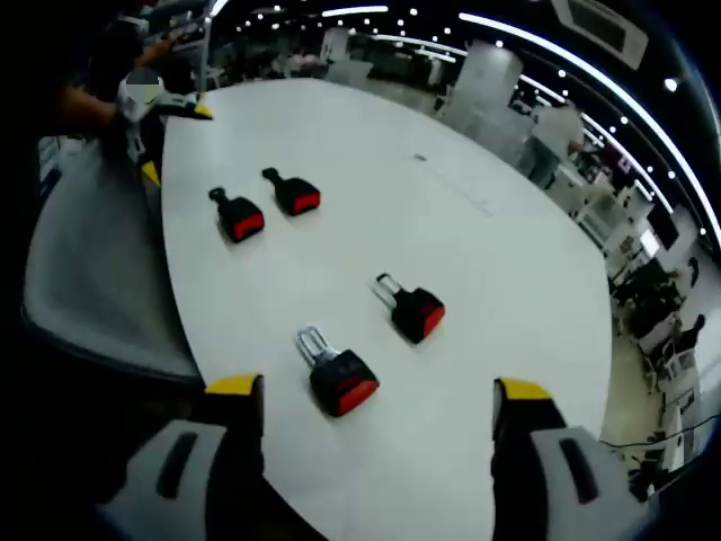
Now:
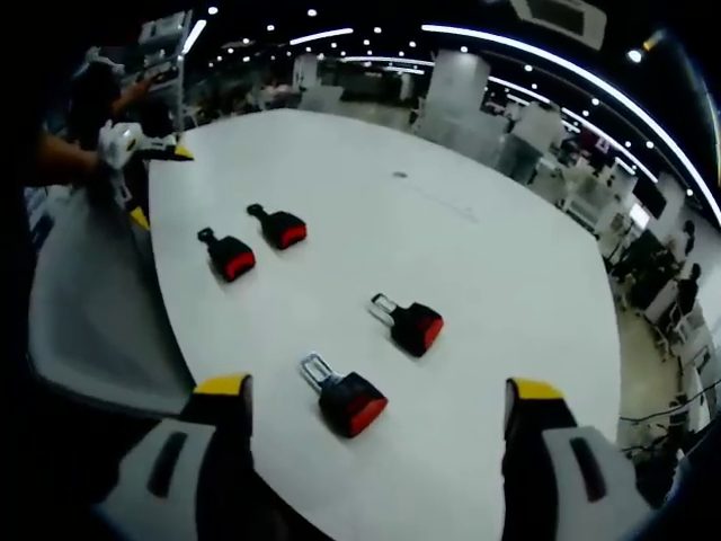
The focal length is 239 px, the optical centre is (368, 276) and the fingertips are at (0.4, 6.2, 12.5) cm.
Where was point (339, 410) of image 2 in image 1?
[329, 387]
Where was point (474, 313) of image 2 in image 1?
[476, 305]
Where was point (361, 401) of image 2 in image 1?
[352, 381]
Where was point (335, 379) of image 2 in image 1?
[329, 354]
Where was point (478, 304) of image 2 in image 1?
[480, 297]
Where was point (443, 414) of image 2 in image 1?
[434, 404]
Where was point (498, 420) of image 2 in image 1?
[487, 420]
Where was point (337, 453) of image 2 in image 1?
[325, 434]
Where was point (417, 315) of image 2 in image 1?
[420, 300]
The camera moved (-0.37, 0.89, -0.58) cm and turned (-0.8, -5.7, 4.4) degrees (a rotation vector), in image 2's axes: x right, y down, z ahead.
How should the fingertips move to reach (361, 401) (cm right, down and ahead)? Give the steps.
Match in image 1: (352, 381)
Lens distortion: too large to triangulate
Depth ≈ 18.2 cm
Right of the camera ≈ -0.6 cm
Down from the camera ≈ 10.6 cm
Offset = (right, down, depth) − fingertips = (-0.6, 10.6, 18.2) − (0.4, 6.2, 12.5) = (-1.0, 4.4, 5.7) cm
Between the fingers? no
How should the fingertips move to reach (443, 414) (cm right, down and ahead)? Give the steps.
Match in image 1: (434, 404)
Lens distortion: too large to triangulate
Depth ≈ 20.4 cm
Right of the camera ≈ 7.6 cm
Down from the camera ≈ 14.0 cm
Offset = (right, down, depth) − fingertips = (7.6, 14.0, 20.4) − (0.4, 6.2, 12.5) = (7.2, 7.8, 7.9) cm
Between the fingers? no
